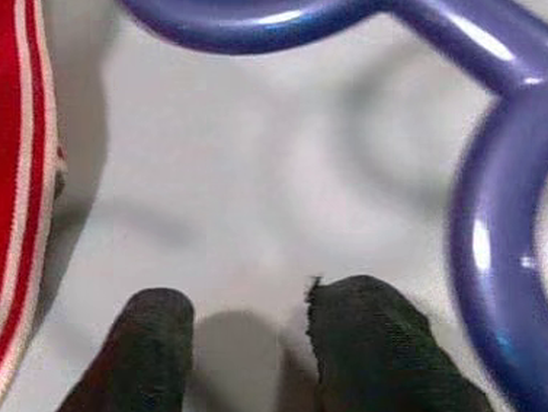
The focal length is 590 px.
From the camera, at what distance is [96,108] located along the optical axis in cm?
14.6

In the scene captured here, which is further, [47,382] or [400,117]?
[400,117]

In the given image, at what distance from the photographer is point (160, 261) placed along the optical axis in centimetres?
12.2

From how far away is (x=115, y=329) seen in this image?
0.09m

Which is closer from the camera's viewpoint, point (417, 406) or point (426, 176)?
point (417, 406)

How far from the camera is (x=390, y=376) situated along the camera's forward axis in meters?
0.07

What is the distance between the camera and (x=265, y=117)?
0.462ft

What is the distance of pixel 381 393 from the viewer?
6.7 centimetres

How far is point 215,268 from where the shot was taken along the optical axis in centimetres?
12.1

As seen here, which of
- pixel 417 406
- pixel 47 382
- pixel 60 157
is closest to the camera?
pixel 417 406

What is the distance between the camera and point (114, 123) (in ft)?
0.47

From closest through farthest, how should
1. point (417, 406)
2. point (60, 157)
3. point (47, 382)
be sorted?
1. point (417, 406)
2. point (47, 382)
3. point (60, 157)

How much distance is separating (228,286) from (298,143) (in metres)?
0.04

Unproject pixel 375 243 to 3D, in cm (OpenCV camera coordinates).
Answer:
(2.0, 0.8, 12.0)

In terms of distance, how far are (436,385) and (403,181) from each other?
6.6 cm

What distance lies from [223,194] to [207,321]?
1.17 inches

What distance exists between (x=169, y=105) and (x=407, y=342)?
9.3cm

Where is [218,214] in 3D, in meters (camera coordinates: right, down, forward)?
(-0.012, 0.002, 0.128)

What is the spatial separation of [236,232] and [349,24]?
66 millimetres

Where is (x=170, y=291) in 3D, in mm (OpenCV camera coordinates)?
(-18, 15, 102)

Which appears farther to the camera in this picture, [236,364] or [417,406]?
[236,364]

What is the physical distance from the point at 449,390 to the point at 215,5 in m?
0.05

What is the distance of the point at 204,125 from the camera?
0.462 ft
